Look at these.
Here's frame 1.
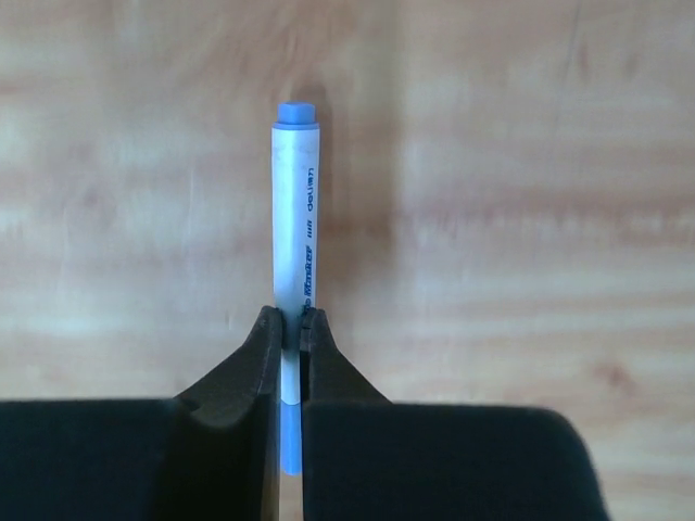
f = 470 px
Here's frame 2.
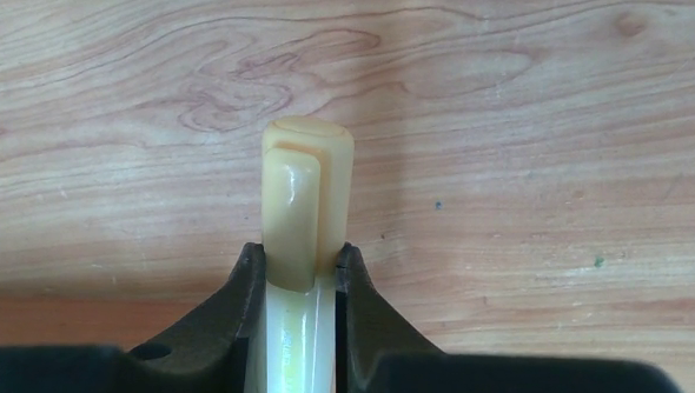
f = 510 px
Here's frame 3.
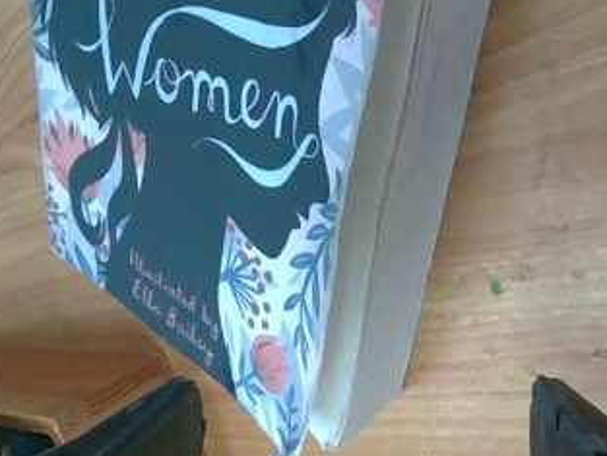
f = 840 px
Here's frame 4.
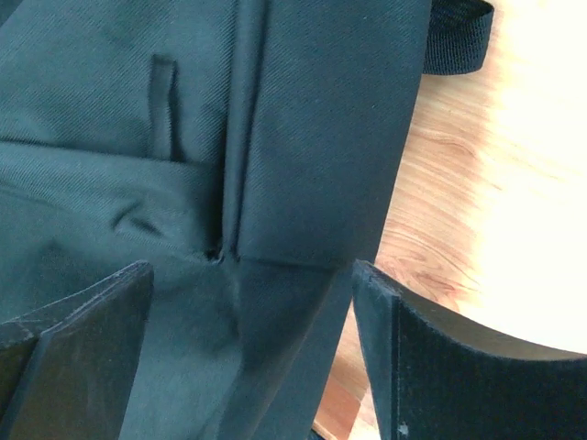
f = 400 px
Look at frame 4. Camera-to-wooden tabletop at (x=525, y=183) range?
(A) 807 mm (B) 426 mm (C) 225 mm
(C)
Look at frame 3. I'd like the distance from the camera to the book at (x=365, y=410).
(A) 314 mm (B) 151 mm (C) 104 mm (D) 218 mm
(D)
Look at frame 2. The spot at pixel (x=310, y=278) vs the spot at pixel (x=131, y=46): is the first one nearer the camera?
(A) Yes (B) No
(A)
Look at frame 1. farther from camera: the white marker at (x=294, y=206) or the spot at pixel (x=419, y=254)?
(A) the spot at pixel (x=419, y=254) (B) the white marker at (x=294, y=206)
(A)
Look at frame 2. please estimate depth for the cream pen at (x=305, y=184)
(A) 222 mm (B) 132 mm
(B)
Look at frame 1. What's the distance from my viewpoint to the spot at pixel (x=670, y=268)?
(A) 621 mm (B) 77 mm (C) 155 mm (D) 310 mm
(C)
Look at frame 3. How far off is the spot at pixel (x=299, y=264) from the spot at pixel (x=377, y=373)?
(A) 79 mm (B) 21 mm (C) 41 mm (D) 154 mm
(C)
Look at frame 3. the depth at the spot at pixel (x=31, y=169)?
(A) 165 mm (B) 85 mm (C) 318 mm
(C)
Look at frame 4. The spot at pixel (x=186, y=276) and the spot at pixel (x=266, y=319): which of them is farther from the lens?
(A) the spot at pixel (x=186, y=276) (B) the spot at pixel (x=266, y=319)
(A)
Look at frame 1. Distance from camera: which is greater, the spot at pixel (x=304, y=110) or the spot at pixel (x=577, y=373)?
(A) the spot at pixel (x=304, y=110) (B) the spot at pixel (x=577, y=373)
(B)
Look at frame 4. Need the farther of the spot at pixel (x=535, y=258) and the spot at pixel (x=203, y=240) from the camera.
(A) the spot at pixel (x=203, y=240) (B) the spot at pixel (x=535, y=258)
(B)
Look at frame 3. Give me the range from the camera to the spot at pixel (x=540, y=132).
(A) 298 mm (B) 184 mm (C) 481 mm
(B)
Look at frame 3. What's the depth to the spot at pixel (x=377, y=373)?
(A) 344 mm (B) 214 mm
(B)
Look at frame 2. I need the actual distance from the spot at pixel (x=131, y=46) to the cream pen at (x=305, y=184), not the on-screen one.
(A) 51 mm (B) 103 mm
(B)
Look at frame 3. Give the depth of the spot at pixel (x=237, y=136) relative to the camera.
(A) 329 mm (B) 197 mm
(B)
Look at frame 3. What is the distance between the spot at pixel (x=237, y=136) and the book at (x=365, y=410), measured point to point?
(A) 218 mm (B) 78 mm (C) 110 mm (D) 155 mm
(B)
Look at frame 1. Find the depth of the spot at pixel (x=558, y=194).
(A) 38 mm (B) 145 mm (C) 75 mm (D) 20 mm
(B)
